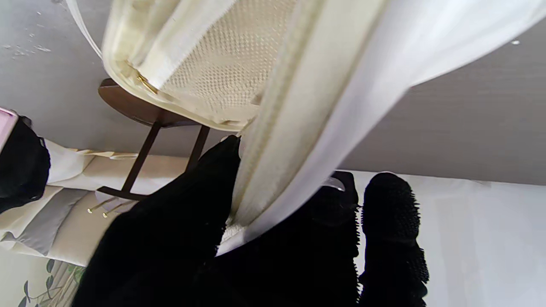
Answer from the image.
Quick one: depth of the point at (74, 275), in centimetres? Measured from the camera, the point at (74, 275) is 58.9 centimetres away.
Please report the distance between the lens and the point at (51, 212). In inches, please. The point at (51, 212) is at a depth of 27.9 inches.
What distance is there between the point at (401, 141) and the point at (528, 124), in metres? Measured in 3D, the distance from the point at (401, 141) to the point at (528, 124) is 0.131 metres.
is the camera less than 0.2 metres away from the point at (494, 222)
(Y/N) N.
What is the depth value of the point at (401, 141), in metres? The point at (401, 141) sits 0.347 metres from the camera.
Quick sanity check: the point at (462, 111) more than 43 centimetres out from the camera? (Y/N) N.
